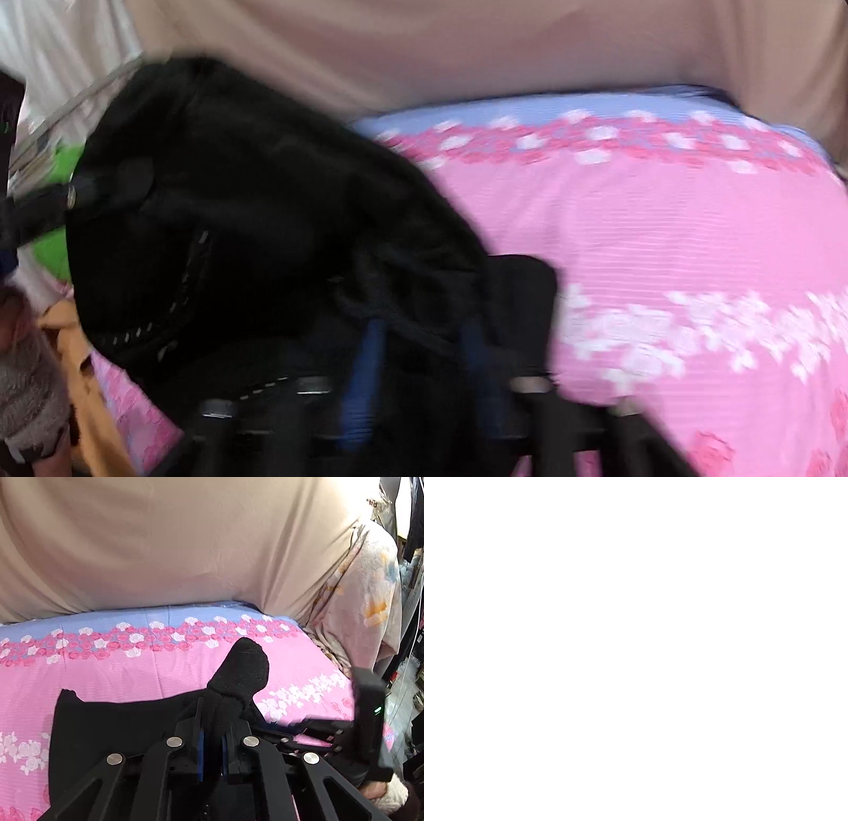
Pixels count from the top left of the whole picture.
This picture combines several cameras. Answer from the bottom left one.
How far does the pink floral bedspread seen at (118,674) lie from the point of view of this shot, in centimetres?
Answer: 34.4
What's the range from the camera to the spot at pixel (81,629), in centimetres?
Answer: 42.5
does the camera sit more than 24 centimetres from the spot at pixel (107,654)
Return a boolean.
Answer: true
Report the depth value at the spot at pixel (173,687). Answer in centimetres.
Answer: 34.9
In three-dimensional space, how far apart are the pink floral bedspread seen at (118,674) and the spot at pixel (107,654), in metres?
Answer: 0.070
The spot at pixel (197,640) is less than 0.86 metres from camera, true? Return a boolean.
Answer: true
